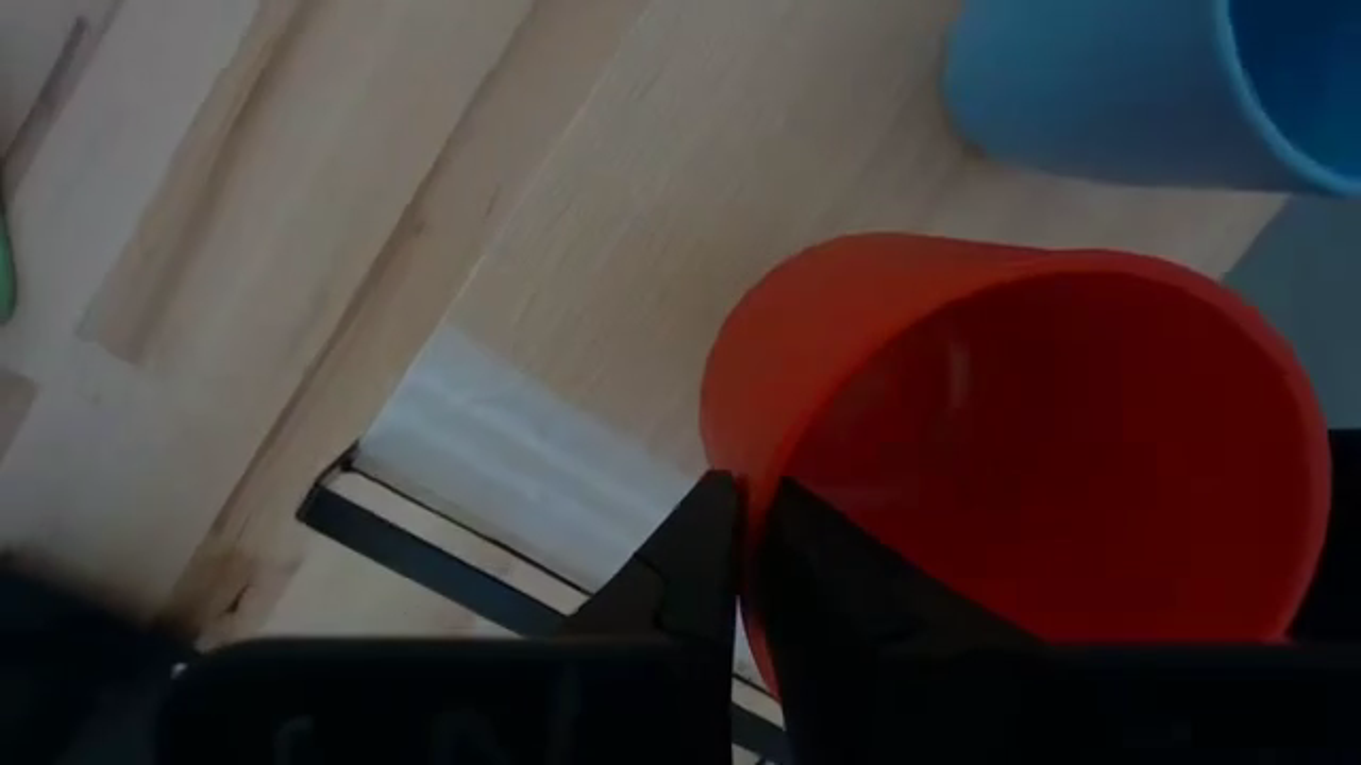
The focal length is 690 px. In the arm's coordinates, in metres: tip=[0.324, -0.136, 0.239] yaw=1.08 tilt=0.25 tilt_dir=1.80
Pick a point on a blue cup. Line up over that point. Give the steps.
Blue cup: at (1149, 86)
Spot straight below the gripper: (655, 393)
Error right in the picture ~ 0.074 m
Error up in the picture ~ 0.069 m
Picture right, in the arm's axes = (cos(yaw), sin(yaw)) = (cos(1.08), sin(1.08)) = (0.471, 0.882)
Picture up, in the arm's axes = (-sin(yaw), cos(yaw)) = (-0.882, 0.471)
Move = error right * picture right + error up * picture up = 0.074 * (0.471, 0.882) + 0.069 * (-0.882, 0.471) = (-0.026, 0.098) m
New position = tip + move = (0.324, -0.136) + (-0.026, 0.098) = (0.298, -0.038) m
Length of the move = sqrt((-0.026)**2 + 0.098**2) = 0.101 m
Lined up before the move (within 0.02 m)? 0.101 >= 0.02, so no
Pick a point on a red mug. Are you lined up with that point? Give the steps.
Red mug: at (1021, 447)
Spot straight below the gripper: (655, 393)
Error right in the picture ~ 0.068 m
Error up in the picture ~ -0.001 m
Picture right, in the arm's axes = (cos(yaw), sin(yaw)) = (cos(1.08), sin(1.08)) = (0.471, 0.882)
Picture up, in the arm's axes = (-sin(yaw), cos(yaw)) = (-0.882, 0.471)
Move = error right * picture right + error up * picture up = 0.068 * (0.471, 0.882) + (-0.001) * (-0.882, 0.471) = (0.033, 0.060) m
New position = tip + move = (0.324, -0.136) + (0.033, 0.060) = (0.357, -0.076) m
Length of the move = sqrt(0.033**2 + 0.060**2) = 0.068 m
Lined up (within 0.02 m)? 0.068 >= 0.02, so no
